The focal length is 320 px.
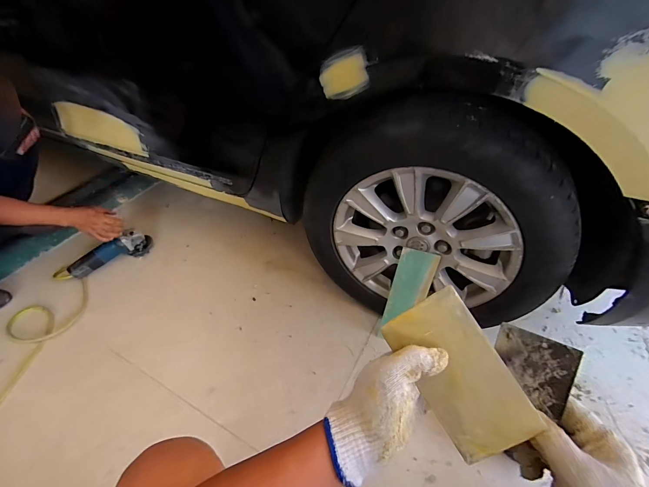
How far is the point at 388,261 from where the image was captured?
0.911m

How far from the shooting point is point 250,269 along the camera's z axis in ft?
3.883

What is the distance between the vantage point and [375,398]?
28.6 cm

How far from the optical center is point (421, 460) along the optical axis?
0.789 metres

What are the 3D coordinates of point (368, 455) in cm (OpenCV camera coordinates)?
(4.0, 19.2, 28.9)

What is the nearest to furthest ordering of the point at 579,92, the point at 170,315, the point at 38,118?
the point at 579,92 < the point at 170,315 < the point at 38,118

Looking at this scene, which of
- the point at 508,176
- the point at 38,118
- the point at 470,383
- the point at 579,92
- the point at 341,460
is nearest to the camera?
the point at 341,460

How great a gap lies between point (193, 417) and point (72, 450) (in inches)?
10.42

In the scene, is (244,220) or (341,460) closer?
(341,460)

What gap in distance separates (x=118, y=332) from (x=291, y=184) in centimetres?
66.8

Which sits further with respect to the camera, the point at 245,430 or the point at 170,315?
the point at 170,315

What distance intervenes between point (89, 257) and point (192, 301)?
38.7 centimetres

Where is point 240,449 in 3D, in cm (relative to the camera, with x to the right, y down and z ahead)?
(-20.7, 50.9, 79.1)

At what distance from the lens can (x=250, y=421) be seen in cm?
82.9

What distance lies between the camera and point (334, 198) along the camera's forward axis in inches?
32.81

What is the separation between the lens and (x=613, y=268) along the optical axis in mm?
675

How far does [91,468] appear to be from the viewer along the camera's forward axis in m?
0.737

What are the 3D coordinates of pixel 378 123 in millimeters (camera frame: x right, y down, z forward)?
(116, -259, 687)

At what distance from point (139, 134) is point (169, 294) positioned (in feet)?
1.680

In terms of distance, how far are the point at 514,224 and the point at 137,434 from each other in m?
1.017

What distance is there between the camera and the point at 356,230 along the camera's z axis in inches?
34.97

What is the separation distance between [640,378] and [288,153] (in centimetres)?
130.5

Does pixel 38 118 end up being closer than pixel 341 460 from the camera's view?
No
